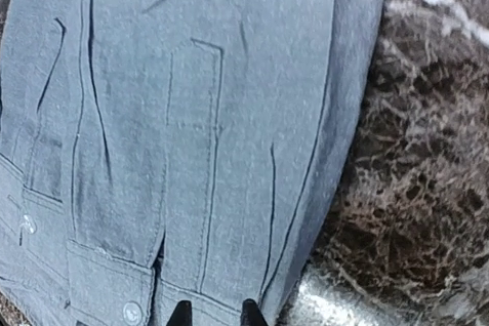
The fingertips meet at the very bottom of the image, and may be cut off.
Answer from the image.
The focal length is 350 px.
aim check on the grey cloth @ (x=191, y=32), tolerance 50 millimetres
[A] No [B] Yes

A

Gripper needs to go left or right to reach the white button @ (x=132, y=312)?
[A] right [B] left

B

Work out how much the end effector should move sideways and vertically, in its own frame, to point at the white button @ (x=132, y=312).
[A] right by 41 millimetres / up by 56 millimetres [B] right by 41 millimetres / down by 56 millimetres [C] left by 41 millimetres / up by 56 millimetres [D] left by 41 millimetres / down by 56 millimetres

D

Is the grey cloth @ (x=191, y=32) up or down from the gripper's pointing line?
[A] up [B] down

A

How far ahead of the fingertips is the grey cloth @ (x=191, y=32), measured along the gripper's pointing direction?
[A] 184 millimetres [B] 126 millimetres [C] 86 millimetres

C

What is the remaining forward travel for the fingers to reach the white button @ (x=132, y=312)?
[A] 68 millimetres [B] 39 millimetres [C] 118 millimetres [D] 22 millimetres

B

